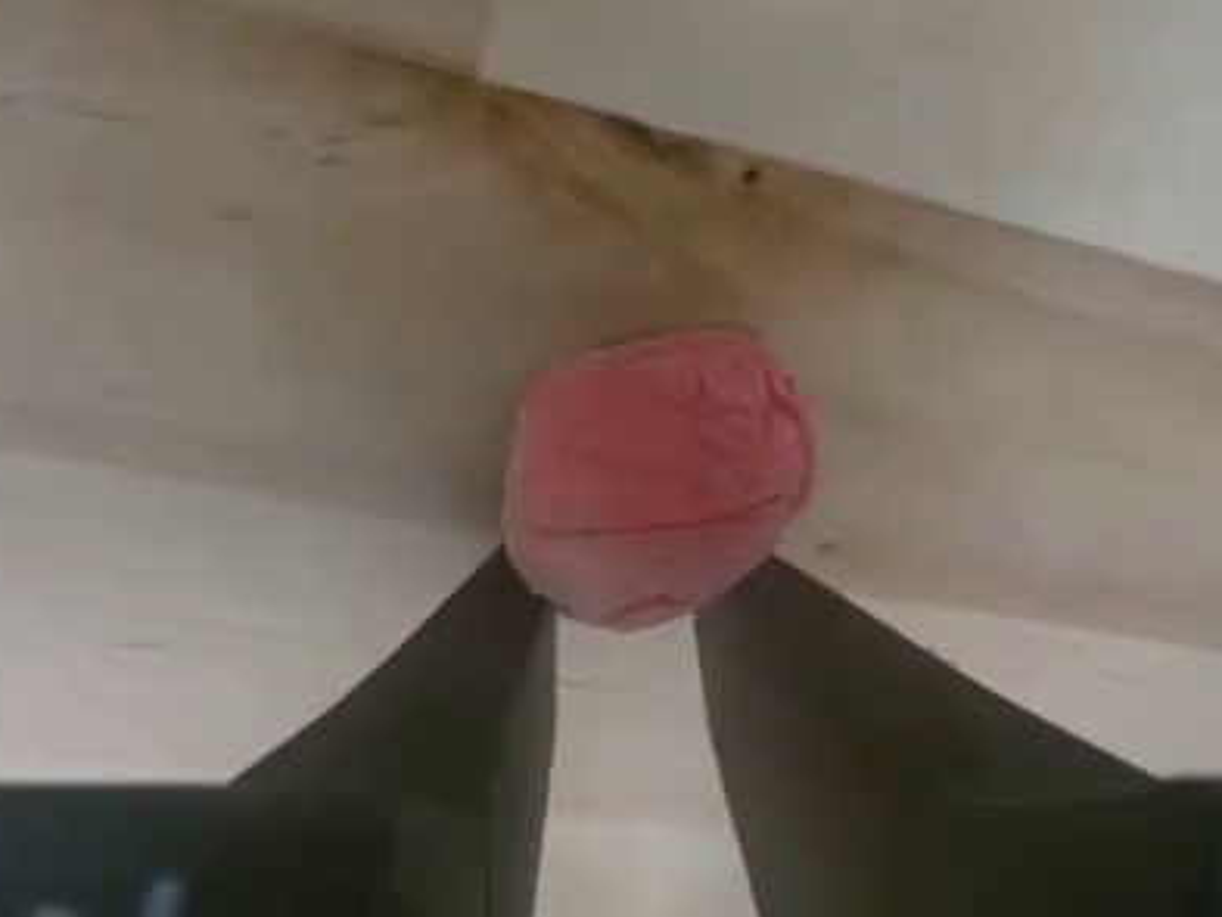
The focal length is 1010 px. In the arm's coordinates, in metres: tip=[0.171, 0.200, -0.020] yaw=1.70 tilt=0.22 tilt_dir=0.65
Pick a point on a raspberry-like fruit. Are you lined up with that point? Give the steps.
Raspberry-like fruit: pixel (657, 480)
Where the gripper would land: (639, 558)
Offset right in the picture ≈ -0.005 m
Offset up in the picture ≈ 0.027 m
Picture right, in the arm's axes = (cos(yaw), sin(yaw)) = (cos(1.70), sin(1.70)) = (-0.129, 0.992)
Picture up, in the arm's axes = (-sin(yaw), cos(yaw)) = (-0.992, -0.129)
Move = offset right · picture right + offset up · picture up = -0.005 · (-0.129, 0.992) + 0.027 · (-0.992, -0.129) = (-0.026, -0.008) m
Goal = tip + move = (0.171, 0.200) + (-0.026, -0.008) = (0.145, 0.192) m
Distance to move = √((-0.026)² + (-0.008)²) = 0.027 m
Lined up (within 0.02 m)? 0.027 ≥ 0.02, so no
